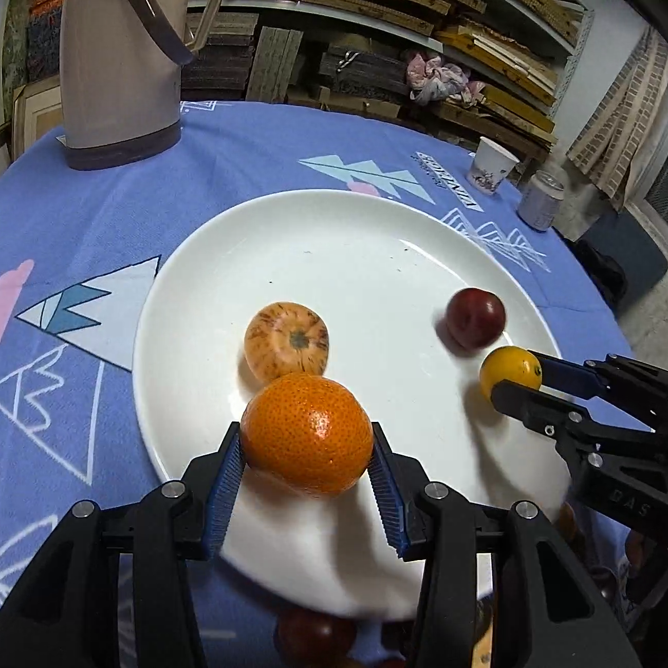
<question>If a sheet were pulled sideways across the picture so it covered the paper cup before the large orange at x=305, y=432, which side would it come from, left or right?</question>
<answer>right</answer>
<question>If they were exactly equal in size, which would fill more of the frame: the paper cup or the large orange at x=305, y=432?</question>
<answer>the large orange</answer>
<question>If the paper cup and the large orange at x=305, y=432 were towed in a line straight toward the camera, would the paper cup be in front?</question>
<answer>no</answer>
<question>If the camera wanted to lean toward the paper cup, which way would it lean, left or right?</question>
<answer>right</answer>
